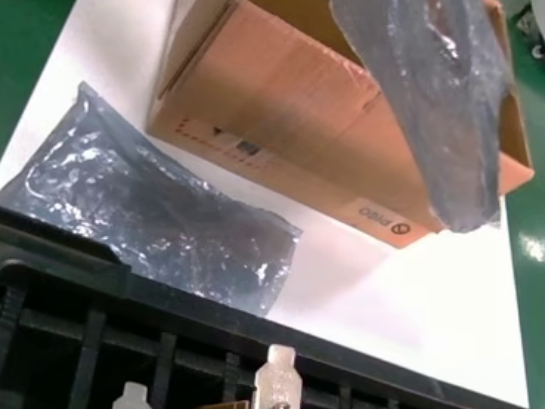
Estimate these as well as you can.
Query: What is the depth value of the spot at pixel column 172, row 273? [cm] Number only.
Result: 44.2
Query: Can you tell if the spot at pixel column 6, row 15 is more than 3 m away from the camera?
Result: no
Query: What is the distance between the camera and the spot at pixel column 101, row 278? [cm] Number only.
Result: 26.7
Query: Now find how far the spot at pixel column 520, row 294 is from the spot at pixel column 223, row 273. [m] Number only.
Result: 1.865
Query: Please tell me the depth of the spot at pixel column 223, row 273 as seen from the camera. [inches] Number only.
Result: 18.4
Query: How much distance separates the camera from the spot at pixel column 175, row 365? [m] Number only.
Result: 0.295
